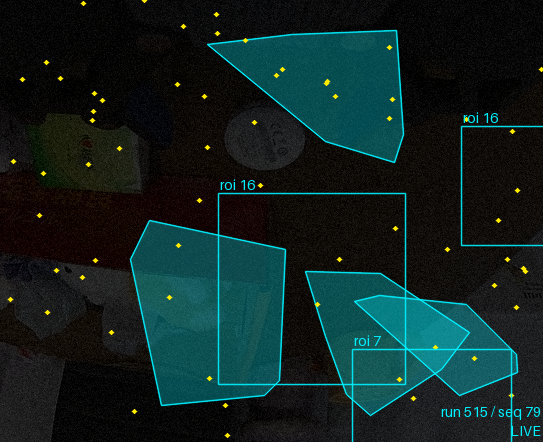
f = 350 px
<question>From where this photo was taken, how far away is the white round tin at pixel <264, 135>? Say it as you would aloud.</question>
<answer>seventeen centimetres</answer>
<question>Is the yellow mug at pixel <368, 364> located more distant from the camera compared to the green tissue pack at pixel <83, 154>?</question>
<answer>yes</answer>
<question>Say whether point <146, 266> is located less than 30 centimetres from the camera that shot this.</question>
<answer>yes</answer>
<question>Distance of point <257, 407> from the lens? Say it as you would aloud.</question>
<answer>forty-eight centimetres</answer>
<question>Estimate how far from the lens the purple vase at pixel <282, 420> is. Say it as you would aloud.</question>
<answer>forty-four centimetres</answer>
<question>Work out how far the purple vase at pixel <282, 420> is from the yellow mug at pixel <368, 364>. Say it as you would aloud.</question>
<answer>sixteen centimetres</answer>
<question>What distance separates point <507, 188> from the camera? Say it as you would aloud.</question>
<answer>twenty-one centimetres</answer>
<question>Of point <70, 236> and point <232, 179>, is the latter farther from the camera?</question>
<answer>yes</answer>
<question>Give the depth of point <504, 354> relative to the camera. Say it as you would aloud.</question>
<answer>seventy-one centimetres</answer>
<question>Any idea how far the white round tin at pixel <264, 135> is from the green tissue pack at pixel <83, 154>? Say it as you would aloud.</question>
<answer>nine centimetres</answer>
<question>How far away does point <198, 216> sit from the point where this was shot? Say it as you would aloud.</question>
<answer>eighteen centimetres</answer>
